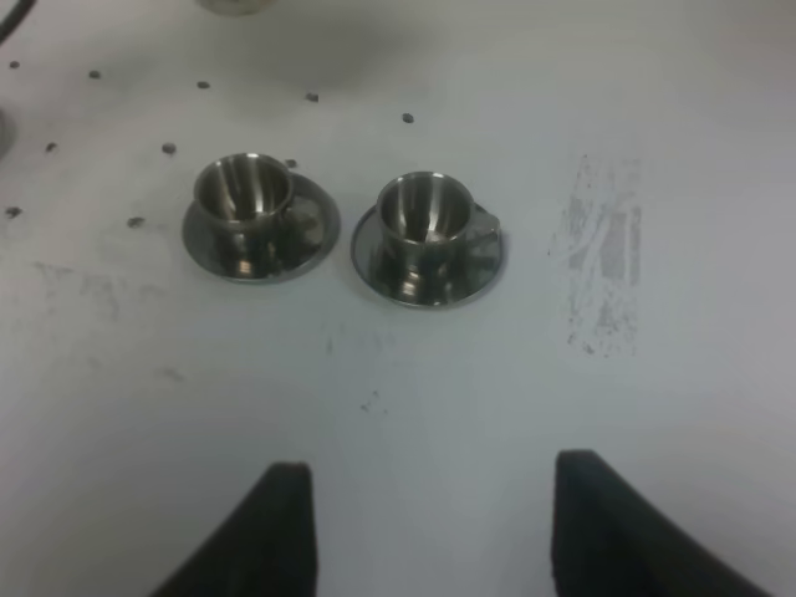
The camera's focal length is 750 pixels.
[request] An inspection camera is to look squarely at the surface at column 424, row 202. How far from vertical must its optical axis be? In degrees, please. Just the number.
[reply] 47
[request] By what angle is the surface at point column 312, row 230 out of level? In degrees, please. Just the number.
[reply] 25
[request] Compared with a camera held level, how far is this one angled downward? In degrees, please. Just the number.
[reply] 52
